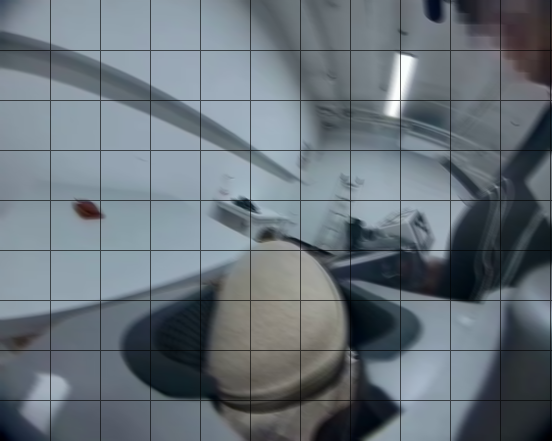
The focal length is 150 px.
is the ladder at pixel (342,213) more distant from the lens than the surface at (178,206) Yes
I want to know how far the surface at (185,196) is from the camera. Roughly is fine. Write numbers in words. One hundred thirty-three centimetres
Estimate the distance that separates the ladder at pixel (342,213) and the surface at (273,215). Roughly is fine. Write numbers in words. Two hundred eighteen centimetres
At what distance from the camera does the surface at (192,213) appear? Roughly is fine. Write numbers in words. Ninety centimetres
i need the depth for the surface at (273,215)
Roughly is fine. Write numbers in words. One hundred eighty centimetres
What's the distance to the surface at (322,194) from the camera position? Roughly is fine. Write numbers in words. Three hundred fifty-six centimetres
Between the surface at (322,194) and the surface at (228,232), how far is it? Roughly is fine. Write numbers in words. Three hundred fifteen centimetres
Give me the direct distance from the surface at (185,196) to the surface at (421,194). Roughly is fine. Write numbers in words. Four hundred thirty-one centimetres
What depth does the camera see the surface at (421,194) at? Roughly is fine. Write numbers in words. Two hundred sixty-two centimetres
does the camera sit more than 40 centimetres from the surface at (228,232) Yes
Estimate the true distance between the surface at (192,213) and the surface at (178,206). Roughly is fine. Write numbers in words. Fourteen centimetres
